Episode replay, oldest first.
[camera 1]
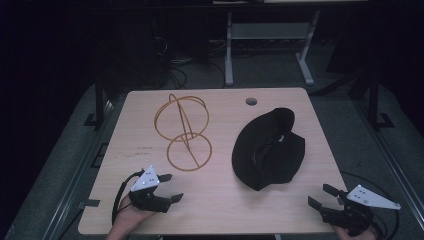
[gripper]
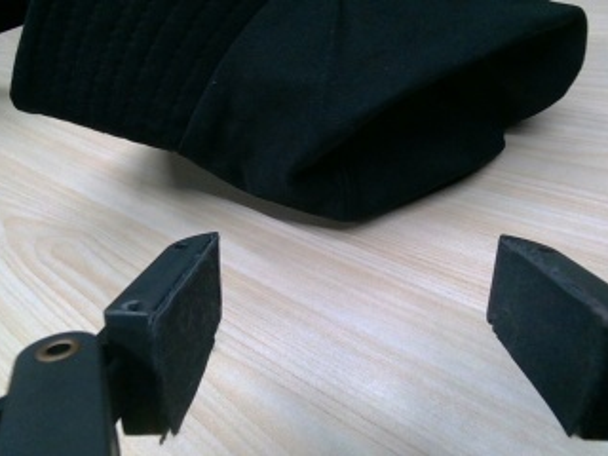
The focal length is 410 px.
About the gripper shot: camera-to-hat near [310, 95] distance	175 millimeters
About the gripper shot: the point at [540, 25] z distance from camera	174 millimeters
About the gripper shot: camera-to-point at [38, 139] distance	318 millimeters
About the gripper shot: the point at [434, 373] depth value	140 millimeters
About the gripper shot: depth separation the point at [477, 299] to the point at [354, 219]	38 millimeters
